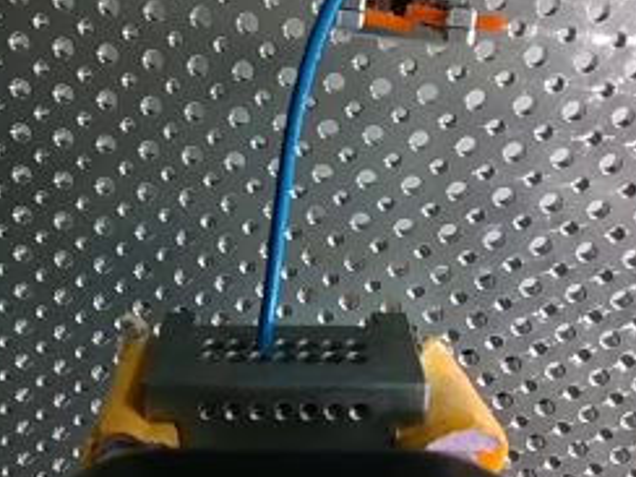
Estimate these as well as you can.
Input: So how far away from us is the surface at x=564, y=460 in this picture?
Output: 39.3 cm.
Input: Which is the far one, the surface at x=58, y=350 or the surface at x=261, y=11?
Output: The surface at x=58, y=350.
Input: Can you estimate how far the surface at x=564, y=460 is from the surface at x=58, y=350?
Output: 25.8 cm.
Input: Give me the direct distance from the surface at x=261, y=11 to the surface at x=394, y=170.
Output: 8.9 cm.
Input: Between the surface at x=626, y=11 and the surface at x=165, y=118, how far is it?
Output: 19.5 cm.
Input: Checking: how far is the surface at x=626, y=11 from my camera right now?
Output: 32.4 cm.
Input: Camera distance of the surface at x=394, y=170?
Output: 35.0 cm.
